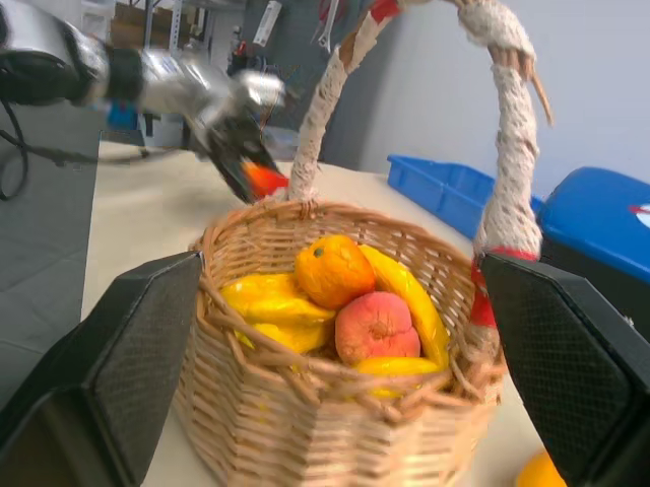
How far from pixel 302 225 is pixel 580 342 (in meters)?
0.263

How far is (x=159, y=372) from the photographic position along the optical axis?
7.2 centimetres

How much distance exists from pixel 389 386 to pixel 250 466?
8.1 centimetres

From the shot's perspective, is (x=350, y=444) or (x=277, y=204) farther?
(x=277, y=204)

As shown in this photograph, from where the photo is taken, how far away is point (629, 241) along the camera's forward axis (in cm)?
38.2

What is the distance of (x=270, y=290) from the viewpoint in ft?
0.899

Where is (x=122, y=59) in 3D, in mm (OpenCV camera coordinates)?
(-182, -167, 365)

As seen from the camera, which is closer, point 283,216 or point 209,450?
point 209,450

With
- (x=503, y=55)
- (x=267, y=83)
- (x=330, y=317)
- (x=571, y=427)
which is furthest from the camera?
(x=267, y=83)

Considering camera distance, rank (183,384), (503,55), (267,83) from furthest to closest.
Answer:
(267,83) → (183,384) → (503,55)

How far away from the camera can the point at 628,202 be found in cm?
44.7

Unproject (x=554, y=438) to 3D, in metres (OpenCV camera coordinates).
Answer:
(0.041, 0.035, 0.070)

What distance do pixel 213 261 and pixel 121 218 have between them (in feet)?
0.756

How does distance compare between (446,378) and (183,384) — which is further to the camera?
(183,384)

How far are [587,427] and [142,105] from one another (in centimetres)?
42.0

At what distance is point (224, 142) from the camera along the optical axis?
0.399 metres

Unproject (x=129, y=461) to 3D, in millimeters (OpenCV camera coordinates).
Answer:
(-30, 35, 62)

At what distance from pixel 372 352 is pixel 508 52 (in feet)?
0.611

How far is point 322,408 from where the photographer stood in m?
0.155

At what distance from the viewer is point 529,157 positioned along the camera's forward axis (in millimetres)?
152

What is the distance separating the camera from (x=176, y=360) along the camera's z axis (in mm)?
81

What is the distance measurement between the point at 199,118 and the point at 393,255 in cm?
23.6

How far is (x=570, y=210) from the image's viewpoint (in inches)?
16.74
